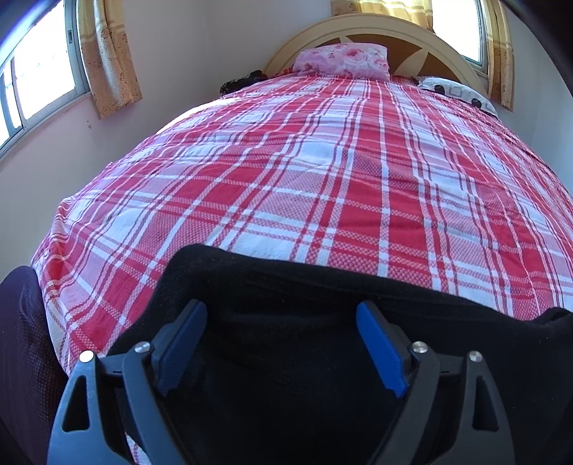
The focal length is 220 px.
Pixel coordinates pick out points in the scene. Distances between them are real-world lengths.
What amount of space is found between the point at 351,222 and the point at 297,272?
7.4 cm

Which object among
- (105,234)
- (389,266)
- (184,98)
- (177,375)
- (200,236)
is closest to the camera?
(177,375)

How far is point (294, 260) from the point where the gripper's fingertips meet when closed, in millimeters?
29

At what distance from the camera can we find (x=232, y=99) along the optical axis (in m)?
0.551

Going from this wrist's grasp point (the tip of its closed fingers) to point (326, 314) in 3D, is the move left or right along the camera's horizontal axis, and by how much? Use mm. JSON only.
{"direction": "right", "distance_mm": 25}

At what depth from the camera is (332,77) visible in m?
0.840

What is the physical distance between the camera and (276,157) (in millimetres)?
242

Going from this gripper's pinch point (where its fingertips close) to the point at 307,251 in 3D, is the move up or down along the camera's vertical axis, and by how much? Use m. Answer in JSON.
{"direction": "up", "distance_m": 0.030}

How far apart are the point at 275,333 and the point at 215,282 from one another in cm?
4.2

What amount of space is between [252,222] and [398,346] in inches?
5.28

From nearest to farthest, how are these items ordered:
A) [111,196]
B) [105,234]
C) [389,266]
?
[389,266]
[105,234]
[111,196]

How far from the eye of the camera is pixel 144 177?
255 millimetres

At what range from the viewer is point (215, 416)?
8.3cm

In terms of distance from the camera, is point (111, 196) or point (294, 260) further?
point (111, 196)

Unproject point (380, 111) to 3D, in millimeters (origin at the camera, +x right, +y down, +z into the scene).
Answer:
(207, -272, 354)

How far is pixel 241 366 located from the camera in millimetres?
103

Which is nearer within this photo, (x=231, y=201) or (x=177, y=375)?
(x=177, y=375)

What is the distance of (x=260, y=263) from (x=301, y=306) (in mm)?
31

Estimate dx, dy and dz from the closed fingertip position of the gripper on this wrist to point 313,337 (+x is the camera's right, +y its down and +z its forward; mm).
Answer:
(18, 14, -25)

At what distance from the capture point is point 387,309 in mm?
101

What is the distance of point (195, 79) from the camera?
1279 millimetres

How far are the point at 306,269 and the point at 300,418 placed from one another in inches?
3.12

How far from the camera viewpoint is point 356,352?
0.098 metres

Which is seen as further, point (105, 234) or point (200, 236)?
point (105, 234)

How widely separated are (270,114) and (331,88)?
45.4 cm

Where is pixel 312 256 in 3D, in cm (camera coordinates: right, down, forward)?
(2.1, 0.8, 14.3)

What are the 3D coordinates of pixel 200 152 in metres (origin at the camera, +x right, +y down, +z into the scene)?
(-0.114, -0.133, 0.283)
